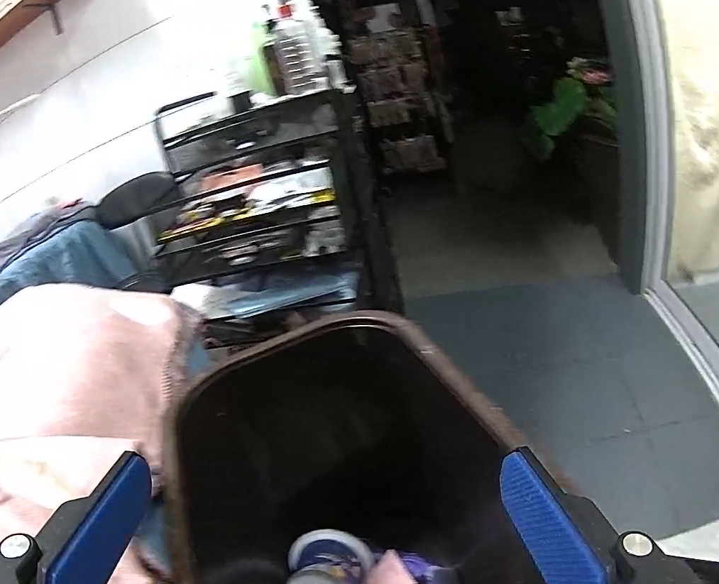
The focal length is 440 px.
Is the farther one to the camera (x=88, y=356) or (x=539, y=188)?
(x=539, y=188)

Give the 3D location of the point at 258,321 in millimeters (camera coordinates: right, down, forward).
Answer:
(-172, 50, 737)

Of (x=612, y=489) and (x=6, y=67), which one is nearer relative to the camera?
(x=612, y=489)

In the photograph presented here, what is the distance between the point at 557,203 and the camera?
2252 mm

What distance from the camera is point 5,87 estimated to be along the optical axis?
1.107 metres

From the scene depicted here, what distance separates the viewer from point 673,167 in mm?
1055

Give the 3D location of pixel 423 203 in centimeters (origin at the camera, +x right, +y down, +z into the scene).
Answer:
(39.8, -55.2, 266.4)

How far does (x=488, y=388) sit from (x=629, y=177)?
2.772ft

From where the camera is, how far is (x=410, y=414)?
366 mm

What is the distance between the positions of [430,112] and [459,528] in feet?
10.107

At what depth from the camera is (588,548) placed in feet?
0.212

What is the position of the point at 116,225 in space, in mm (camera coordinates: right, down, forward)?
(-769, -230, 1239)

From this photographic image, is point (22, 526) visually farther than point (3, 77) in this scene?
No

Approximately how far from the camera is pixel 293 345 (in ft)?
1.199

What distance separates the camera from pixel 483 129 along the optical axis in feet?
10.359

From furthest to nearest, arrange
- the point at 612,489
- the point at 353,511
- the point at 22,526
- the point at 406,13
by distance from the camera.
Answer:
the point at 406,13 → the point at 612,489 → the point at 353,511 → the point at 22,526

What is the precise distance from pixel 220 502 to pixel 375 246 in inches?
26.24

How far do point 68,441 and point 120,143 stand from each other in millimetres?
1343

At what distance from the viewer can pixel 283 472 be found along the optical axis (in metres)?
0.399

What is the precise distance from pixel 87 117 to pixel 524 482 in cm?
158.6

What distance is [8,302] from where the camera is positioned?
44.8 cm

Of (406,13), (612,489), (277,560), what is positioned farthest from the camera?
(406,13)

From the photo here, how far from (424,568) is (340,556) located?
3.47 inches
